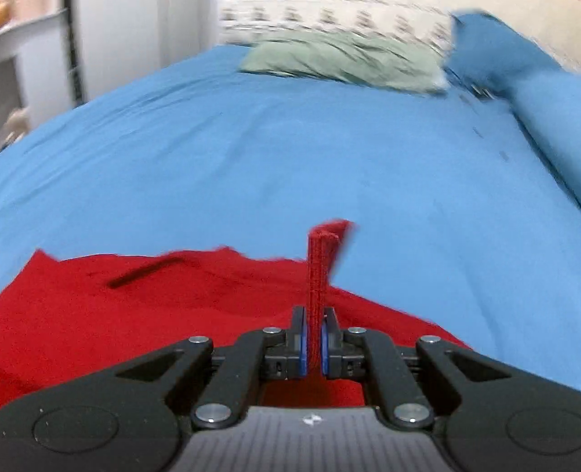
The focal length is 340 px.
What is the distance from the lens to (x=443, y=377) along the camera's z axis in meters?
0.068

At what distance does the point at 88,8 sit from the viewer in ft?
2.522

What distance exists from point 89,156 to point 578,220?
2.880 feet

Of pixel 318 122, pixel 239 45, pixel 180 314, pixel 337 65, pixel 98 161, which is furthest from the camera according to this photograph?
pixel 239 45

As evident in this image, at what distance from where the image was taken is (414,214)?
0.422 metres

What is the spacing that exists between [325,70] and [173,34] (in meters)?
0.833

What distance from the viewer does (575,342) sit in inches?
9.40

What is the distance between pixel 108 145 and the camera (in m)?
0.563

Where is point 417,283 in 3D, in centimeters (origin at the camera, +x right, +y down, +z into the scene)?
(12.7, 4.7, 31.7)

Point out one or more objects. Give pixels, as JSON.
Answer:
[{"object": "red sweater", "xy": [318, 263]}]

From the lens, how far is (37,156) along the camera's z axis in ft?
1.690

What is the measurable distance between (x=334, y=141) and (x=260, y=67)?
1.741 ft

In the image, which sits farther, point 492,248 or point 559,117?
point 559,117

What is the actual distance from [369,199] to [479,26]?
1.054 meters

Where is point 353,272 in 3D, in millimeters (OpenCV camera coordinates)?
(62, 36, 326)

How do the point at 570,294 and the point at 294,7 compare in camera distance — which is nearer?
the point at 570,294

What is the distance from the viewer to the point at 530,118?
670 millimetres

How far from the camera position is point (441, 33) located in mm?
1001
